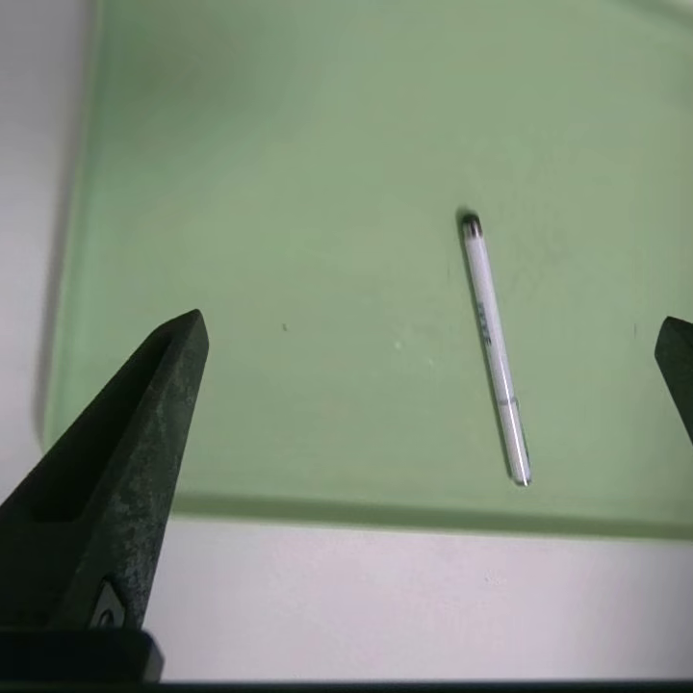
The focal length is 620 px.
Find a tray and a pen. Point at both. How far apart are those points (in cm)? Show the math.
Tray: pixel (172, 143), depth ~ 24.5 cm
Pen: pixel (495, 348), depth ~ 30.2 cm
Offset across the image ~ 16.0 cm
Depth offset = 30.2 - 24.5 = 5.7 cm
Distance = sqrt(offset across the image**2 + depth offset**2) = sqrt(16.0**2 + 5.7**2) = 17.0 cm
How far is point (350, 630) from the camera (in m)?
0.32
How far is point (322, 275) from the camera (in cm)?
27.4
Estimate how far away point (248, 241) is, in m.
0.26
